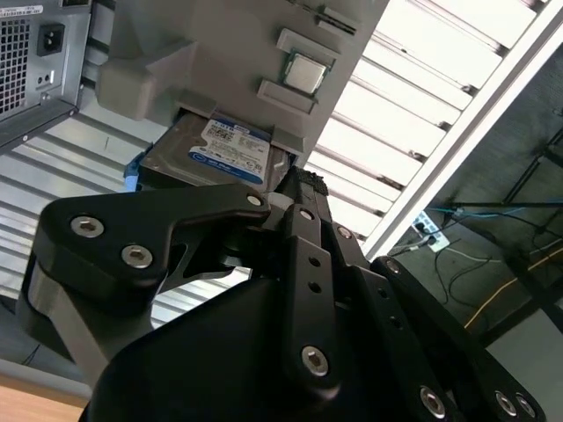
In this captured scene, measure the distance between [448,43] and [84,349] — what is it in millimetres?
363

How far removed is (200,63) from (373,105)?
17.4 cm

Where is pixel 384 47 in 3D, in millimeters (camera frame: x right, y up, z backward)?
(97, 151, -321)

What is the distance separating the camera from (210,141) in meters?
0.286

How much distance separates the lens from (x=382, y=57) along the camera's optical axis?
1.069 ft

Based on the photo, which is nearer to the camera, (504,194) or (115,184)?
(115,184)

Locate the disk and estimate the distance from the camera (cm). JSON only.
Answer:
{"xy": [221, 154], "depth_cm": 27.4}

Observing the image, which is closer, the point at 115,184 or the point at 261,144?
the point at 261,144

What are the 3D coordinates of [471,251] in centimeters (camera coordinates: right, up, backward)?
(81.1, -18.0, -147.1)

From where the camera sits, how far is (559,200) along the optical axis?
51.00 inches

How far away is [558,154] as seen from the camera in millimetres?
1191

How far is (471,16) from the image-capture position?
0.999ft

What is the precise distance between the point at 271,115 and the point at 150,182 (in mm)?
162

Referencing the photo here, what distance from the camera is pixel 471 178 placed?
51.02 inches

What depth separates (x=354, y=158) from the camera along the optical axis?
381 mm

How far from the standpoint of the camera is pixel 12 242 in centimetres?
46.7

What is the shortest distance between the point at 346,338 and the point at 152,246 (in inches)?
1.98

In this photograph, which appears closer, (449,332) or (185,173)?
(449,332)
